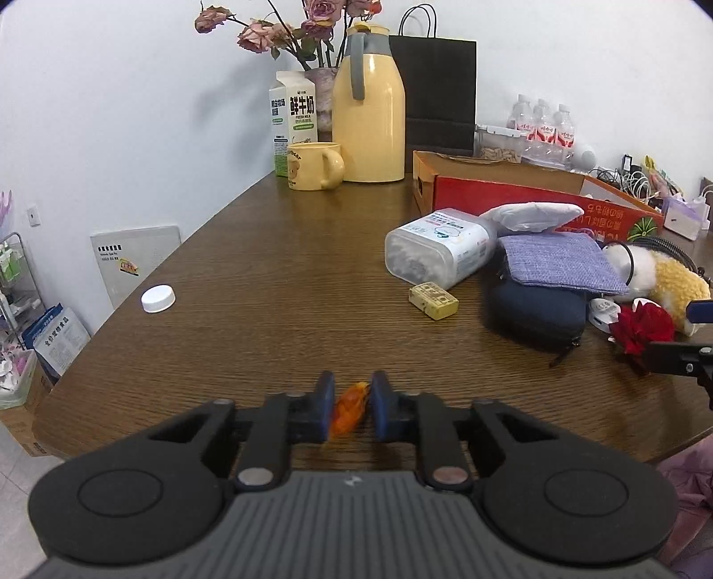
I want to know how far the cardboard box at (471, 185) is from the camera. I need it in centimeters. about 30.9 cm
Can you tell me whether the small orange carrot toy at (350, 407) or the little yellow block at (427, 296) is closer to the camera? the small orange carrot toy
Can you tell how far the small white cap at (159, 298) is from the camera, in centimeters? about 24.1 cm
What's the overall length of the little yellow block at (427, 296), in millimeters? about 35 mm
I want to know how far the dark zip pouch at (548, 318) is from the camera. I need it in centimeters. about 18.4 cm
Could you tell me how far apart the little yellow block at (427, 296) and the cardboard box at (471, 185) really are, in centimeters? about 15.1 cm
